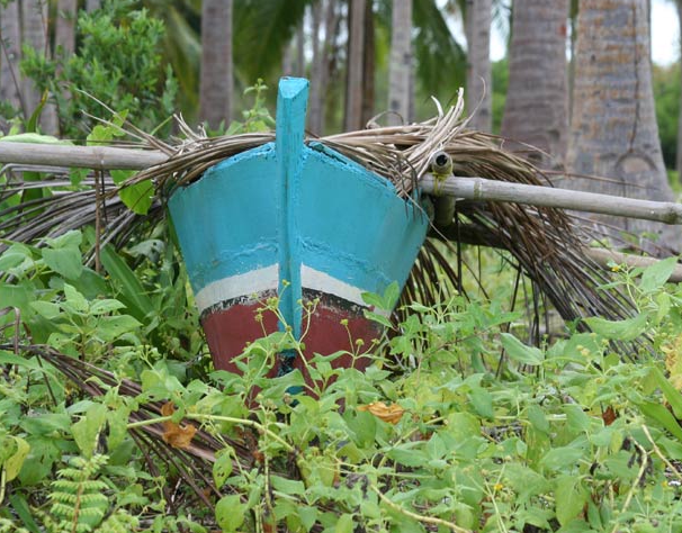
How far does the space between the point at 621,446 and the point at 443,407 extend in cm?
40

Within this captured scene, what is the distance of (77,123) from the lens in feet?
18.7

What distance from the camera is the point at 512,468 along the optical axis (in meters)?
2.05

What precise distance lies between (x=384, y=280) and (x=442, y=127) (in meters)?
0.56

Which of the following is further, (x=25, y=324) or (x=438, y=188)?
(x=438, y=188)

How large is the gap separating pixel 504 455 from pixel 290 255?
94 cm

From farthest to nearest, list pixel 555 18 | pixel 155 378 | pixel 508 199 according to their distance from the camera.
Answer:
1. pixel 555 18
2. pixel 508 199
3. pixel 155 378

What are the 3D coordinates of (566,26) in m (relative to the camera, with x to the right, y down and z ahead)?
(1.93, -2.05, 8.23)

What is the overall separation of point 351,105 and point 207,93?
27.0ft

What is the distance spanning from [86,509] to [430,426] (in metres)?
0.80

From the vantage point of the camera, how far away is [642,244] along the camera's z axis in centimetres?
531

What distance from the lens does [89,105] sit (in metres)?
6.08

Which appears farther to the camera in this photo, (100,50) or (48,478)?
(100,50)

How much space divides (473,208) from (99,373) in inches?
64.6

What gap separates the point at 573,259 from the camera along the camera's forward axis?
359 centimetres

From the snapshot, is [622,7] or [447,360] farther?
[622,7]

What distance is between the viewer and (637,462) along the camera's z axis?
2058mm

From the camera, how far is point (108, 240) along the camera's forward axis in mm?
3282

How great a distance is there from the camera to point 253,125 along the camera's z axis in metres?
3.94

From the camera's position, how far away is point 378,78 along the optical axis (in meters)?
51.0

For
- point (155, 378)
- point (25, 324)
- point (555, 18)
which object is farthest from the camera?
point (555, 18)

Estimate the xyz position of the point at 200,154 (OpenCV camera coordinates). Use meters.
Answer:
(-0.42, -0.34, 2.92)

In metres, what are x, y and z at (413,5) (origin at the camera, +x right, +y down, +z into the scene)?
(1.66, -5.99, 22.13)
